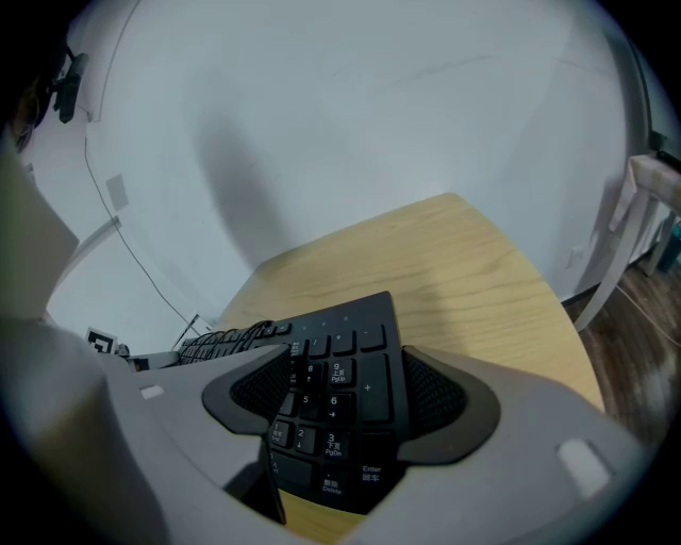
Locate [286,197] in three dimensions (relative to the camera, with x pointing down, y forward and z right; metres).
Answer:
(-0.165, 0.339, -0.126)

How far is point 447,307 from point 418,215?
192 mm

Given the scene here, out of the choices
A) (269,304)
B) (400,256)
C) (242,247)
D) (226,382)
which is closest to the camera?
(226,382)

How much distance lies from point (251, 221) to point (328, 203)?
223 millimetres

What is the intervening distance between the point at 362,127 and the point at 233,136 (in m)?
0.275

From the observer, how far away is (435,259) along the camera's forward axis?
7.07 inches

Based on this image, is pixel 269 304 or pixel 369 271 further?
pixel 269 304

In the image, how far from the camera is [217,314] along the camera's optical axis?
2.261ft

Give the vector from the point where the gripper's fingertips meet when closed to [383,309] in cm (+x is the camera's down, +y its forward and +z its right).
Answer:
(-2.3, 1.0, 3.8)

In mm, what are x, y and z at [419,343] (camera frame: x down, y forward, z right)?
(63, 121, 66)

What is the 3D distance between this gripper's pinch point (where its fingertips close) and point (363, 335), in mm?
23

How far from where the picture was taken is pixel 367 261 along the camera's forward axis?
0.801ft

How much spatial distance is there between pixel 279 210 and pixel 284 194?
0.148 feet

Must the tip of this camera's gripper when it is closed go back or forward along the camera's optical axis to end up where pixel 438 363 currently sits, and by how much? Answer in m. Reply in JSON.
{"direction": "back", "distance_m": 0.035}

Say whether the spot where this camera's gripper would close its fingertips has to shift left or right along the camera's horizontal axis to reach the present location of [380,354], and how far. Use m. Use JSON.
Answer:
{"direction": "right", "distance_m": 0.032}

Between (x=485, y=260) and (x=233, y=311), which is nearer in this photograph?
(x=485, y=260)

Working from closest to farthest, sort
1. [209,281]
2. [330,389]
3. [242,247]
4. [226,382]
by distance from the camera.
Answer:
[226,382], [330,389], [242,247], [209,281]

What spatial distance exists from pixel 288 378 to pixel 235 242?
486mm

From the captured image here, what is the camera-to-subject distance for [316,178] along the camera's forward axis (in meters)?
0.303

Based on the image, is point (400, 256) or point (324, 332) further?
point (400, 256)

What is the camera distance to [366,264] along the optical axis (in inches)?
9.41

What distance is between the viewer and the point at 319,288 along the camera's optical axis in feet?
0.825

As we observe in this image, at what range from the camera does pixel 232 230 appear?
0.420 metres

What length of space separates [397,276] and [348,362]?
0.125 metres

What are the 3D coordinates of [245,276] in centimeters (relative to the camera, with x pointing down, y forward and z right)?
(2.5, 54.8, -36.2)

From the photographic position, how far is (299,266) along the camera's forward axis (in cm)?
34.5

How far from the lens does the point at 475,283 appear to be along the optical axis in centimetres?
13.1
